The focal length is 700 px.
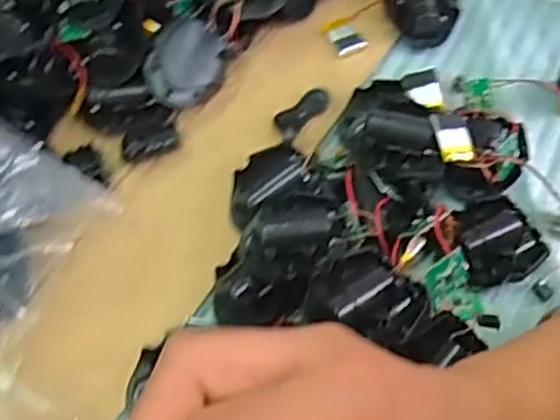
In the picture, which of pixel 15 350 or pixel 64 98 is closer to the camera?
pixel 15 350

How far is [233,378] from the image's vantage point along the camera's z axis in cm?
21.5

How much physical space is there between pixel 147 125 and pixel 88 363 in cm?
16.0

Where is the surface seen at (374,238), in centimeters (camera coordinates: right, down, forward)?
(5.1, 1.5, 37.6)

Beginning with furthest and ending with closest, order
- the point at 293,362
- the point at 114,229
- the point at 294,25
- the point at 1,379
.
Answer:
the point at 294,25
the point at 114,229
the point at 1,379
the point at 293,362

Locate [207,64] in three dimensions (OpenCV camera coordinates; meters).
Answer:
(-0.048, -0.096, 0.461)

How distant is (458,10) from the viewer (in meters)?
0.479

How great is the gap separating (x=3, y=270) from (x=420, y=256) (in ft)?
0.771

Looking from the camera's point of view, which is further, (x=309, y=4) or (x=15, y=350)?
(x=309, y=4)

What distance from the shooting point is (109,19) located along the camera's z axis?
1.489ft

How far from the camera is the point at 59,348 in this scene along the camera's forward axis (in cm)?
39.0

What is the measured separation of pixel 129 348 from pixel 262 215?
0.337ft

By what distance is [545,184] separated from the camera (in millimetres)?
404

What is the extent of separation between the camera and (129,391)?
0.371 m

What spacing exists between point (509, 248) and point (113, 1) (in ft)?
0.961

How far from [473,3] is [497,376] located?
31.2 cm

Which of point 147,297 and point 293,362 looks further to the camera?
point 147,297

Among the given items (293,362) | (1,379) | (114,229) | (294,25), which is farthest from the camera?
(294,25)

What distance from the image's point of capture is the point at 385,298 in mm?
358

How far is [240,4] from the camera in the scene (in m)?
0.455

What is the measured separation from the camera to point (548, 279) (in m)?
0.391

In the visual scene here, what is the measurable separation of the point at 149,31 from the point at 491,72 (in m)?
0.237

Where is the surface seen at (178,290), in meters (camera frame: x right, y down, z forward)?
(-0.057, 0.045, 0.403)
